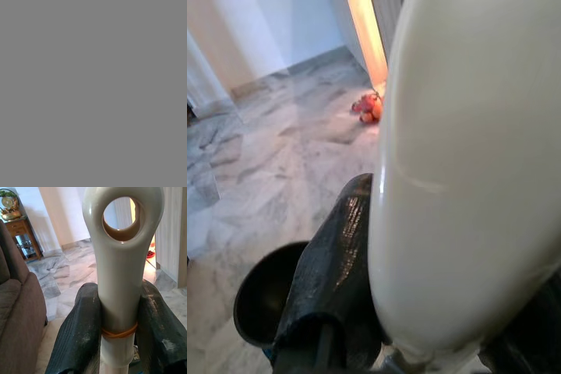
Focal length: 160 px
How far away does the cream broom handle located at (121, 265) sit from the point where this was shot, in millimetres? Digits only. 60
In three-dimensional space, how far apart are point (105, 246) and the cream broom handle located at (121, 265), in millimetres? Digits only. 10
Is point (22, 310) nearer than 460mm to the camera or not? No.
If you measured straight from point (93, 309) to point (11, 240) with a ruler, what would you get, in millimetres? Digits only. 1099
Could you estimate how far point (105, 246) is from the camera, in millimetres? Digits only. 59
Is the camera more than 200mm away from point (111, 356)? No.
